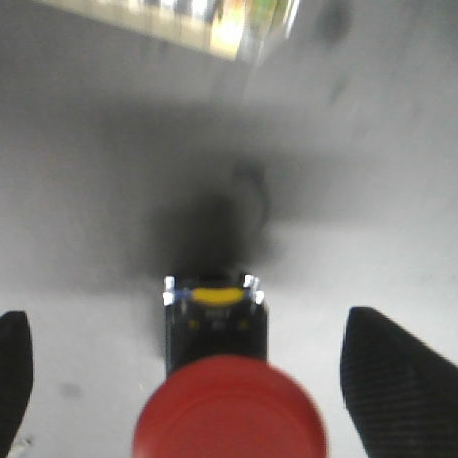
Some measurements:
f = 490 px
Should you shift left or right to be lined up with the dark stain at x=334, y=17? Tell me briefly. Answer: Right, that's it.
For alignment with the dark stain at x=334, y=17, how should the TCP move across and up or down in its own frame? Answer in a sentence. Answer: Move 4.6 cm to the right and 7.4 cm up.
